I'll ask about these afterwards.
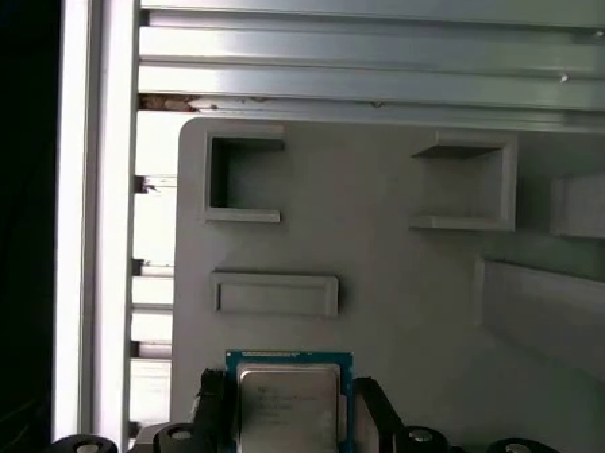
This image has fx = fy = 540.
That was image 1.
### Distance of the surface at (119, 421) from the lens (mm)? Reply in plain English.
The z-distance from the camera to the surface at (119, 421) is 255 millimetres.

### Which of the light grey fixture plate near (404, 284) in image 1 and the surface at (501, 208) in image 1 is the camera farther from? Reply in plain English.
From the camera's viewpoint, the farther of the light grey fixture plate near (404, 284) in image 1 and the surface at (501, 208) in image 1 is the light grey fixture plate near (404, 284) in image 1.

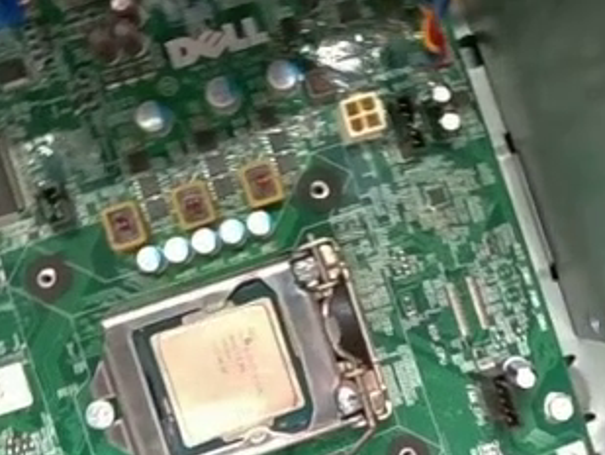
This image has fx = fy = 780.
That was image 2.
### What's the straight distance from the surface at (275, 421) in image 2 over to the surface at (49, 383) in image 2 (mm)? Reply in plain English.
The surface at (49, 383) in image 2 lies at a distance from the surface at (275, 421) in image 2 of about 59 millimetres.

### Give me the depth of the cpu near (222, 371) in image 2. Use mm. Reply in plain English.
The photo places the cpu near (222, 371) in image 2 at a depth of 198 millimetres.

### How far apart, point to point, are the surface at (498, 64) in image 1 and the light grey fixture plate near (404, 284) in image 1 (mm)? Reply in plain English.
distance from the surface at (498, 64) in image 1 to the light grey fixture plate near (404, 284) in image 1 is roughly 116 millimetres

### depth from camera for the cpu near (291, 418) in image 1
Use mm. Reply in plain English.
Along the camera's viewing axis, the cpu near (291, 418) in image 1 is 155 millimetres out.

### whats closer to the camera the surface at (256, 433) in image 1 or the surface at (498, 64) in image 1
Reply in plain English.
Of the surface at (256, 433) in image 1 and the surface at (498, 64) in image 1, the camera is closer to the surface at (256, 433) in image 1.

